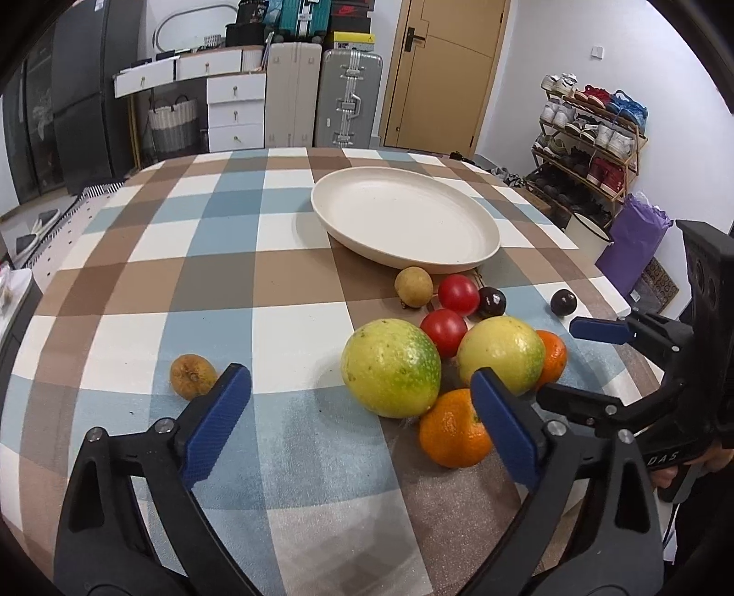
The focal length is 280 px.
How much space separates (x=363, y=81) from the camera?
140.5cm

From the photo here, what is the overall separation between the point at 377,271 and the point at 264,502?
0.216 metres

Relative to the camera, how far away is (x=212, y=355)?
0.579 feet

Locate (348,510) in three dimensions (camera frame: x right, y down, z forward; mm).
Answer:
(-6, 122, 119)

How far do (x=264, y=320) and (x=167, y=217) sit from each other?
0.712ft

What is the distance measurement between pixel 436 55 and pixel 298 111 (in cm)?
147.8

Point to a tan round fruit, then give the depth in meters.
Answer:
[413,287], 0.224 meters

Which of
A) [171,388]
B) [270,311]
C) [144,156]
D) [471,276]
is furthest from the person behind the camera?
[144,156]

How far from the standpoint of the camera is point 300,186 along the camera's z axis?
38.6cm

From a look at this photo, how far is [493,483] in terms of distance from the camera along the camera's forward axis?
13.5 centimetres

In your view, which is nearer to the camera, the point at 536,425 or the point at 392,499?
the point at 536,425

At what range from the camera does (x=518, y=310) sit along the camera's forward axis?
0.261 meters

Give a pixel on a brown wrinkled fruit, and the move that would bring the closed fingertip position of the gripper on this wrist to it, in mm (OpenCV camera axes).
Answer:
(193, 376), offset (-95, 16, 6)

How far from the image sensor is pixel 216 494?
10.9 centimetres

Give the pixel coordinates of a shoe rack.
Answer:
(591,142)

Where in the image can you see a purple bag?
(635,243)

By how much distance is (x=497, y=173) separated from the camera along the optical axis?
2.042 meters

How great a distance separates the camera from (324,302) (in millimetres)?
231

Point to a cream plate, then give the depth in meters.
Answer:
[403, 216], 0.360 meters

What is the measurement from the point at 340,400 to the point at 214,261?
177 mm

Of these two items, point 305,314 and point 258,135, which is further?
point 258,135

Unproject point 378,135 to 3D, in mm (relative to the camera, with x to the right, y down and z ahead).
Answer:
(176, -1403, 2336)
